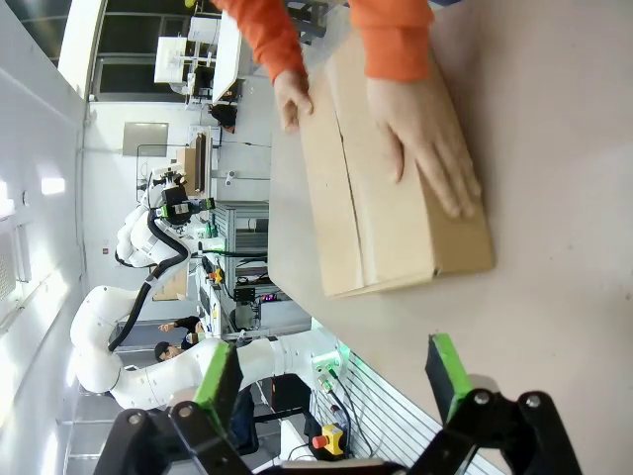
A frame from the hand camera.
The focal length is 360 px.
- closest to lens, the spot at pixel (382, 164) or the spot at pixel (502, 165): The spot at pixel (502, 165).
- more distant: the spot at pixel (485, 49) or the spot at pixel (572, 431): The spot at pixel (485, 49).
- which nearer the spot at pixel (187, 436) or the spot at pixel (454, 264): The spot at pixel (187, 436).
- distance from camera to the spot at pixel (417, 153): 364 mm.
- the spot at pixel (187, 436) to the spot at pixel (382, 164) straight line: 410 mm.
